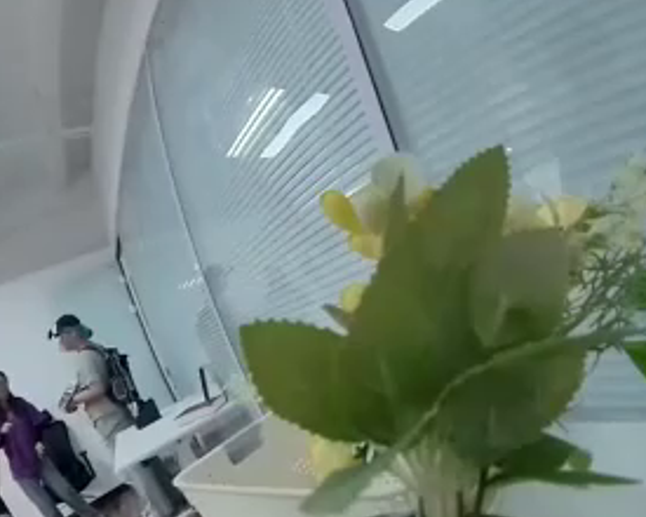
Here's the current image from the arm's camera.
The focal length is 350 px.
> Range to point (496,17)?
385mm
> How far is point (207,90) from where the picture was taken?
1098mm
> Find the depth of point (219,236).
1237mm
